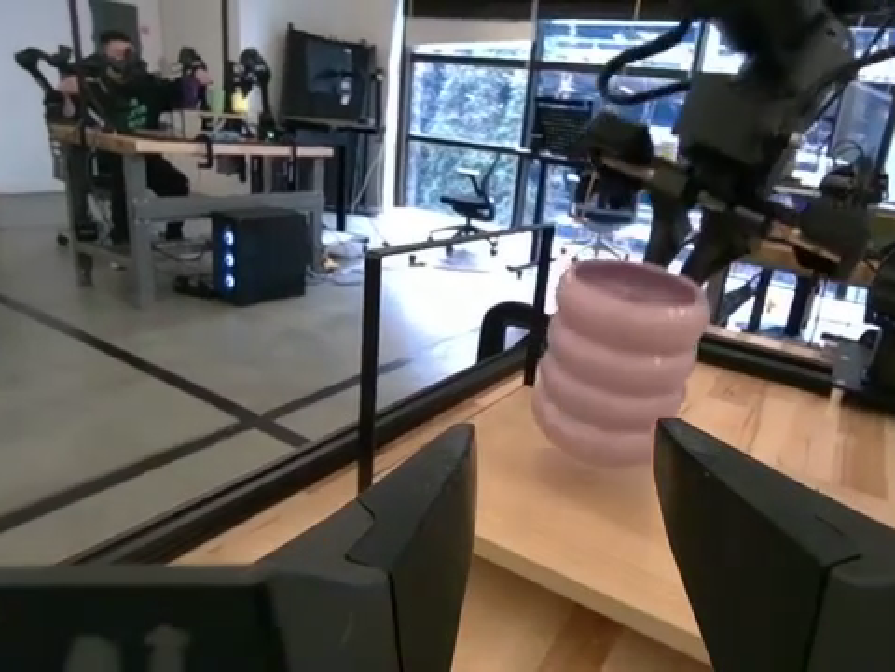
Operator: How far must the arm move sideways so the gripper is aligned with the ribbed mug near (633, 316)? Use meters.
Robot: 0.055 m to the right
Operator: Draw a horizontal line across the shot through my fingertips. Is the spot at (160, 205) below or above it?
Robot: Above
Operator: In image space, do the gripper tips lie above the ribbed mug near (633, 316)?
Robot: No
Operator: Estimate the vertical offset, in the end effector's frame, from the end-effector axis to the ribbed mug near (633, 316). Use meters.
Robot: 0.041 m down
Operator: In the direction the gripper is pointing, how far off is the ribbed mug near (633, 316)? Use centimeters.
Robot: Around 20.8 cm
